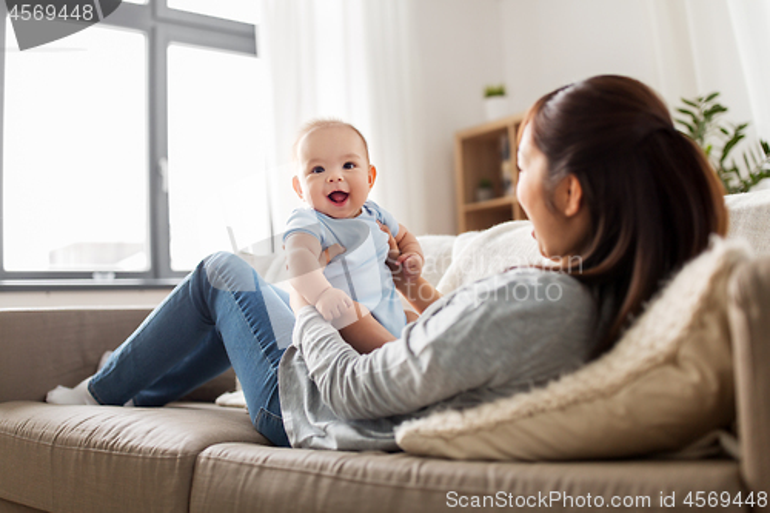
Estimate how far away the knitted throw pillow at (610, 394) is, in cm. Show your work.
Edge pixels: (402, 450), (747, 248)
Physical size ~ 40.8 cm
Size in the image = sqrt((747 - 402)**2 + (450 - 248)**2) = 400 px
Focal length ~ 620 px
Depth = focal length * physical size / size in the image = 620 * 40.8 / 400 = 63.2 cm
